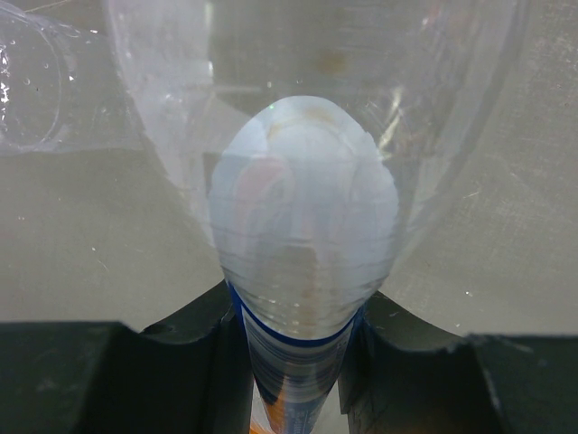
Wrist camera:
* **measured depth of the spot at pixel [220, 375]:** 7 centimeters
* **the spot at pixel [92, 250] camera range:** 30 centimeters
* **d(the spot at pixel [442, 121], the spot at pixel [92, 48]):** 19 centimeters
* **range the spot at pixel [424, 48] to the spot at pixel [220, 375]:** 19 centimeters
